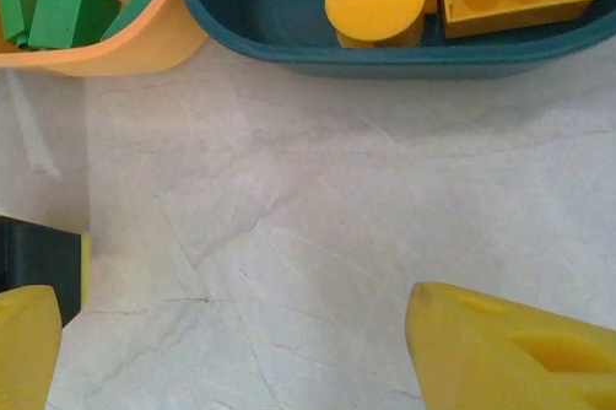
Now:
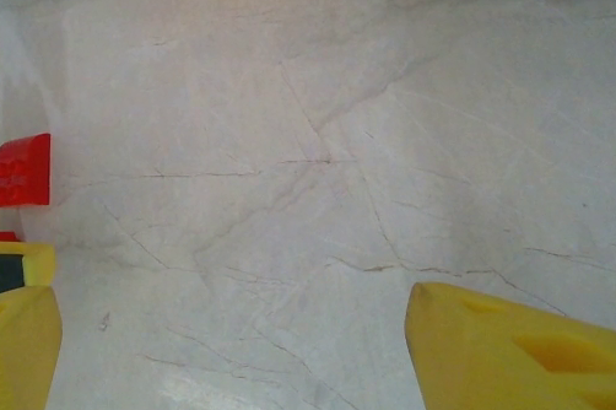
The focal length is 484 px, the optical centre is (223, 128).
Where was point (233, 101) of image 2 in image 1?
[115, 234]
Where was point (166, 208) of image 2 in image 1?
hidden
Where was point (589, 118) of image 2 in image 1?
[437, 258]
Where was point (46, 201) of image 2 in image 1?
out of view
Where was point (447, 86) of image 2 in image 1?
[310, 223]
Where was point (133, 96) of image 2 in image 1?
hidden
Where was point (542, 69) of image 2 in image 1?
[394, 207]
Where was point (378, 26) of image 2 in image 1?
[245, 160]
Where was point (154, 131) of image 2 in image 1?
hidden
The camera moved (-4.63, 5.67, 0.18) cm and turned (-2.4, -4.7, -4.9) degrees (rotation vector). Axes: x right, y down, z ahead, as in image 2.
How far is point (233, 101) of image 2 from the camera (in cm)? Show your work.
In image 1: (115, 234)
Lens distortion: small
Corrected for the turn = (115, 234) rotated by (2.4, 4.7, 4.9) degrees = (149, 204)
Parallax in y = 204 − 101 = 103 px
Pixels from centre = 204 − 128 = 76 px
Depth = (focal length × move down − pixels from centre × move ahead) ÷ parallax = (484 × 5.67 − 76 × 0.18) ÷ 103 = (2744.28 − 13.68) ÷ 103 = 2730.6 ÷ 103 = 26.5 cm
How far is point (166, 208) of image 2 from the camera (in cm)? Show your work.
In image 1: hidden, so can't triangulate
Depth ≈ 27.1 cm
